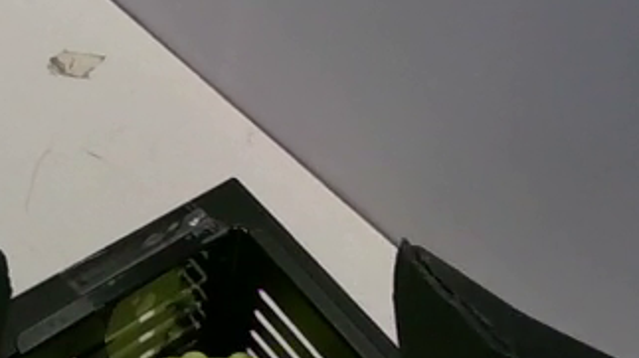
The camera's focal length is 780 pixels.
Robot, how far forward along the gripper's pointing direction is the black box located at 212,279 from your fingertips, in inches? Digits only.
1.7
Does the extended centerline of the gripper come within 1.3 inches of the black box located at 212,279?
No.
